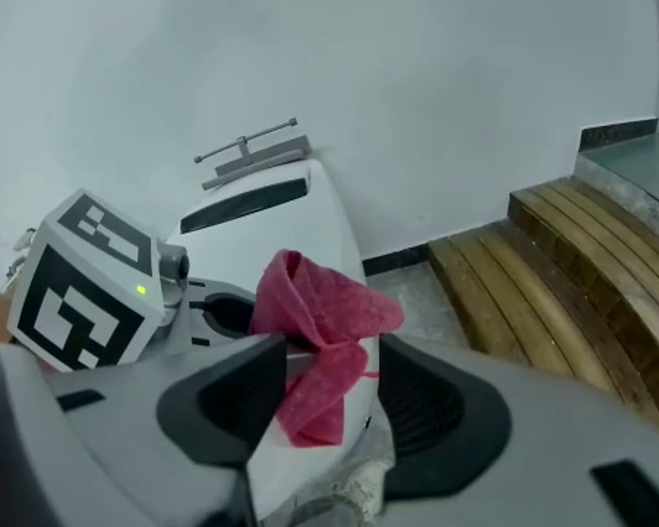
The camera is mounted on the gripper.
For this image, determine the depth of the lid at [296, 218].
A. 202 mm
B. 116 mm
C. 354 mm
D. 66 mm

C

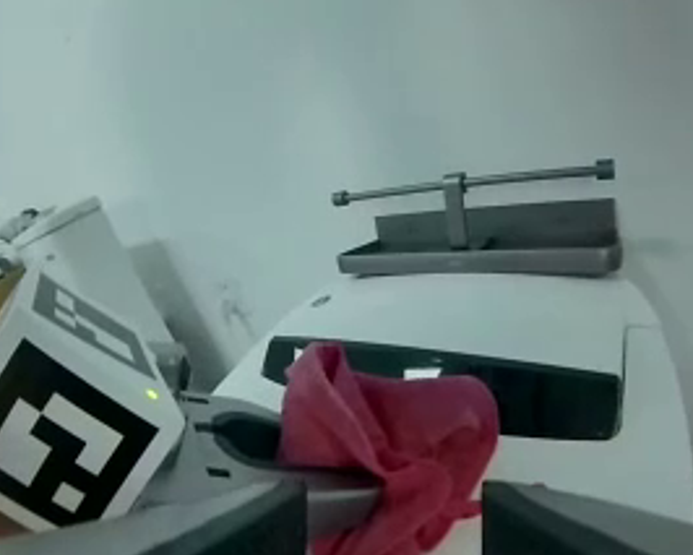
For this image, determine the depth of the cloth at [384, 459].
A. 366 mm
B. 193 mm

B

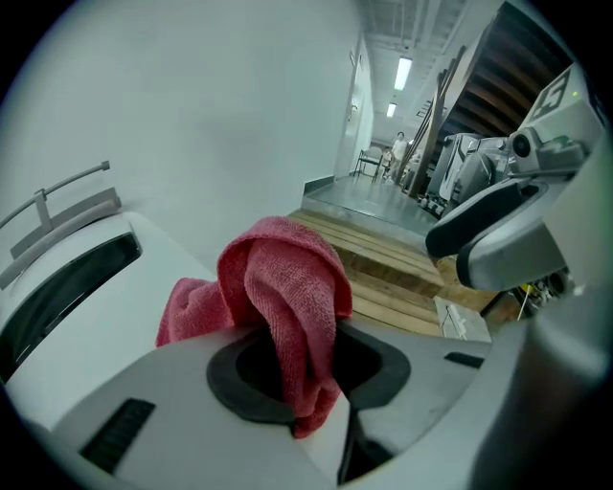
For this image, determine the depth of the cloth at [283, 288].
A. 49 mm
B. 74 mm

B

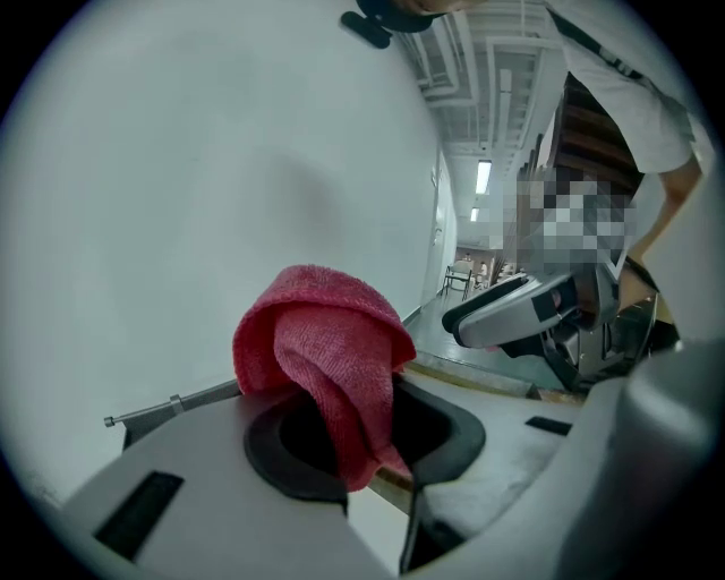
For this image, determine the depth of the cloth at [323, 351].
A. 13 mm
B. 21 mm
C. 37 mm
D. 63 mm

D

